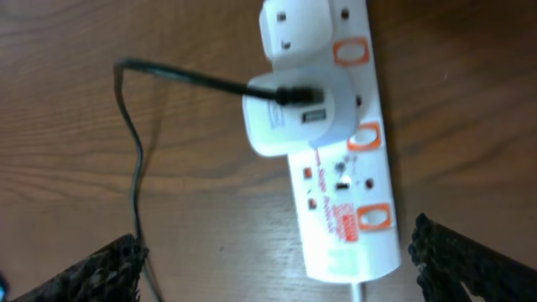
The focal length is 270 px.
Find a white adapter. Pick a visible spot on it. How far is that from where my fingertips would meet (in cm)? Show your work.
Where the fingertips would meet: pixel (265, 249), depth ≈ 9.5 cm
White adapter: pixel (288, 129), depth ≈ 15.7 cm
Forward = object depth - fingertip depth = 15.7 - 9.5 = 6.2 cm
Right of the fingertips ≈ 1.3 cm
Down from the fingertips ≈ -4.6 cm
Total distance = √(forward² + right² + down²) = √(6.2² + 1.3² + (-4.6)²) = 7.8 cm
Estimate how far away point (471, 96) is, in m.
0.171
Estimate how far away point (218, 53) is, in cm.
23.2
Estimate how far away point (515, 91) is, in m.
0.163
